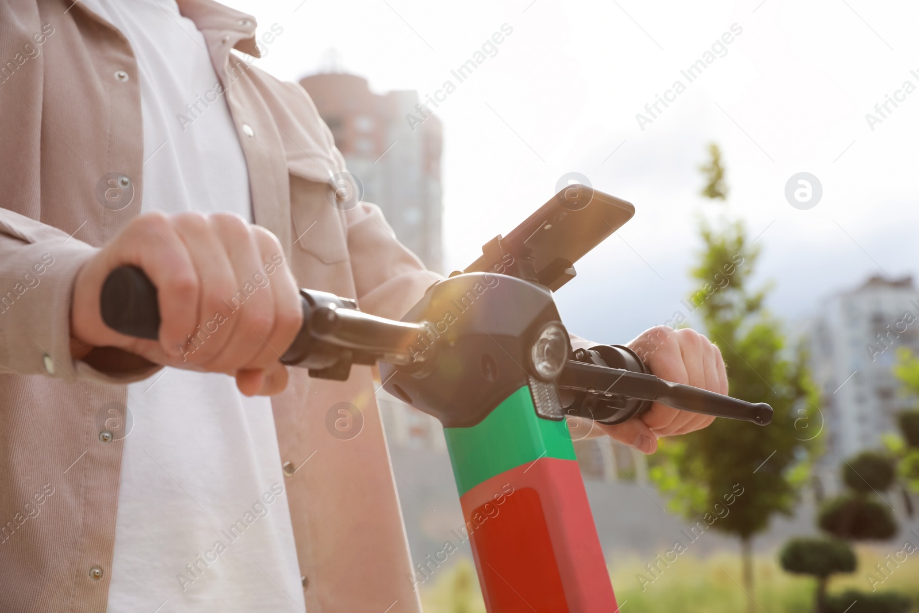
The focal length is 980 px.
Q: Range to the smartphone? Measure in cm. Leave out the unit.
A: 60.4
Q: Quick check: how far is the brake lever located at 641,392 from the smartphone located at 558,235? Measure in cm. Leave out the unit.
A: 11.3
